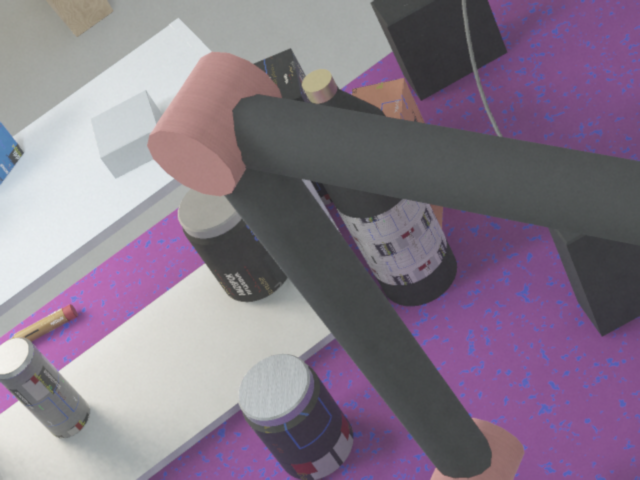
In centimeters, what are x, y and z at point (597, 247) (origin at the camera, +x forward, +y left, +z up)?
(125.5, -26.0, -0.7)

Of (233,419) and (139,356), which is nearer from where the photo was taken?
(233,419)

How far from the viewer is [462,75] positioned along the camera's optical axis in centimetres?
165.8

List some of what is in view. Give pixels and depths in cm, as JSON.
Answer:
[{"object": "box", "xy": [126, 133], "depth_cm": 126.7}]

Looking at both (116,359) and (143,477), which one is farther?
(116,359)

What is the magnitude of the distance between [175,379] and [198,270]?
0.16 m

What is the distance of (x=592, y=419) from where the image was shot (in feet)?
4.24

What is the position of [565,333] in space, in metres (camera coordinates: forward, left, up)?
(1.367, -0.251, -0.096)

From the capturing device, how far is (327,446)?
4.379 feet

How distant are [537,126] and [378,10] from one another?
0.769ft

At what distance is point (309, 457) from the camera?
1333 mm

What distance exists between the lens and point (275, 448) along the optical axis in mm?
1326

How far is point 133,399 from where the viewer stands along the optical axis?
1.52m

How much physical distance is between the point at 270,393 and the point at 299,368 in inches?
1.47

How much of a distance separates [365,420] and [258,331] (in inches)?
7.34

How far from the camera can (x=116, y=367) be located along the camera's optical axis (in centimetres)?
155.9

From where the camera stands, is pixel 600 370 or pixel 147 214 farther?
pixel 147 214

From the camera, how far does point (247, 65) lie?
33.61 inches
